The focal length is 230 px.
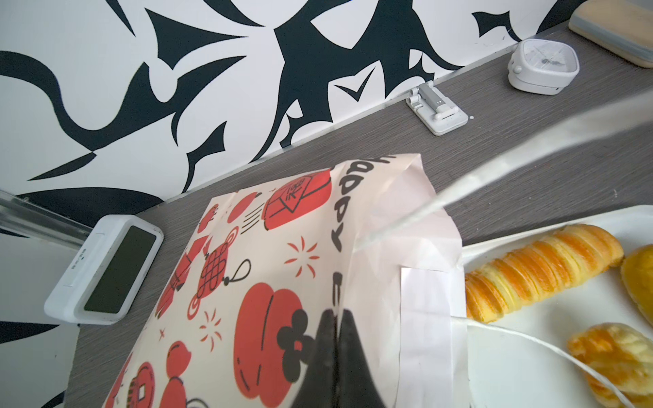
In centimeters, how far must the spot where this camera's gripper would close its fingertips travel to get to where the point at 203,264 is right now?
13.1

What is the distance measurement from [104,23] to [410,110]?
1.489 ft

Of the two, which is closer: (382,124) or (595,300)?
(595,300)

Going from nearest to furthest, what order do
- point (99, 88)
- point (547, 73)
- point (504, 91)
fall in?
point (99, 88), point (547, 73), point (504, 91)

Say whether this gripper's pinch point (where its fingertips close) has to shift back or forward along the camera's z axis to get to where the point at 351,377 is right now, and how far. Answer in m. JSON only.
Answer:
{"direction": "back", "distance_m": 0.031}

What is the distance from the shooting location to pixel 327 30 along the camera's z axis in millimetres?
360

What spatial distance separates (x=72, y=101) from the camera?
0.304m

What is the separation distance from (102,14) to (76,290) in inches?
12.22

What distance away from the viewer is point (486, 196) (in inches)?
13.13

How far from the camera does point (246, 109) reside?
1.311 feet

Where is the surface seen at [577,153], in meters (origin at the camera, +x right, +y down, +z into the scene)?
(0.366, -0.059, 0.342)

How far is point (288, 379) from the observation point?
89mm

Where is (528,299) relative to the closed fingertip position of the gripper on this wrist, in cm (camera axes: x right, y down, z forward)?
(20.9, 5.4, 15.0)

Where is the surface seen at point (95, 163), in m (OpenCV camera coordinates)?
(-0.387, -0.048, 0.368)

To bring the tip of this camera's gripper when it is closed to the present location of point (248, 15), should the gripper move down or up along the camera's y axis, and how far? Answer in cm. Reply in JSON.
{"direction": "up", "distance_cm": 28.1}

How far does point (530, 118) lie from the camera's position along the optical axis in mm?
387

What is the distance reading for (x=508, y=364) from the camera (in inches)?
9.36

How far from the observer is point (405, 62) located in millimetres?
450

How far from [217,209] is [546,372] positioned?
1.191ft

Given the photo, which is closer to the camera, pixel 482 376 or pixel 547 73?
pixel 482 376

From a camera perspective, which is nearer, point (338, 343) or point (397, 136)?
point (338, 343)

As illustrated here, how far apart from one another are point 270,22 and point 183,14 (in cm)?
10.7

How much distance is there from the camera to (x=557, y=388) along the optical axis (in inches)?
8.77

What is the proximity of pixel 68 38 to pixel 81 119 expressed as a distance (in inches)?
4.08

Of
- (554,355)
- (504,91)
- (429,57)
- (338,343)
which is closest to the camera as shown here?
(338,343)

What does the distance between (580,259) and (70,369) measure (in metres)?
0.651

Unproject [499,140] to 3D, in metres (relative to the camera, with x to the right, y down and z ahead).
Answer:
(0.272, -0.084, 0.376)
